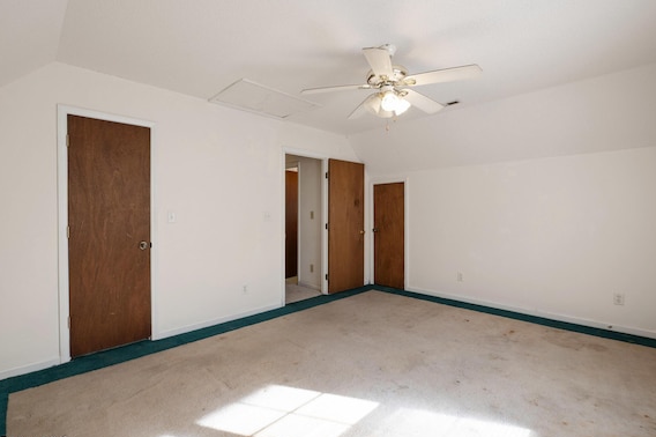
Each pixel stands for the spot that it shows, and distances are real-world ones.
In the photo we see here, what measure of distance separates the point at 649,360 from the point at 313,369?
2.91 metres

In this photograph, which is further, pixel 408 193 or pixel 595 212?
pixel 408 193

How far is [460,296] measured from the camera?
4.60m

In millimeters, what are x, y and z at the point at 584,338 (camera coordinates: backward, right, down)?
(-3173, 2636, 1223)

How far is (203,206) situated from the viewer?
353 cm

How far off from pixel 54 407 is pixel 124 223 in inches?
59.7

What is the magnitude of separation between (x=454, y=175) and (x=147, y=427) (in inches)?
174

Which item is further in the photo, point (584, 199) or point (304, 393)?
point (584, 199)

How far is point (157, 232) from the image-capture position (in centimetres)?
322

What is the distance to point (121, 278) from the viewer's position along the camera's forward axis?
9.95 ft

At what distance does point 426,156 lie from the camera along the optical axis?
465 cm

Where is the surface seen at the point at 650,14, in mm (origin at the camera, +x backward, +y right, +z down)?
(-1901, 1994, -1257)

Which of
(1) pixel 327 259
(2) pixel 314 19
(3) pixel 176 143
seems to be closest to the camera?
(2) pixel 314 19

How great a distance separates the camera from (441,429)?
1.87 meters

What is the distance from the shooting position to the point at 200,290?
11.5 feet

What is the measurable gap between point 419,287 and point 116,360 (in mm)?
4016

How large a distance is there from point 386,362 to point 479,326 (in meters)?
1.46

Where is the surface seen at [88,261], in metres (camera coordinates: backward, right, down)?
(-2.86, -2.12, 0.38)

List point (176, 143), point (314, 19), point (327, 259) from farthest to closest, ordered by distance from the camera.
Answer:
1. point (327, 259)
2. point (176, 143)
3. point (314, 19)

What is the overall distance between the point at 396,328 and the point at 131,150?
3263 mm

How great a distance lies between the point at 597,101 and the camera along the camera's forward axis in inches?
119

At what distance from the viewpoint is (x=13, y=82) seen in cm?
249
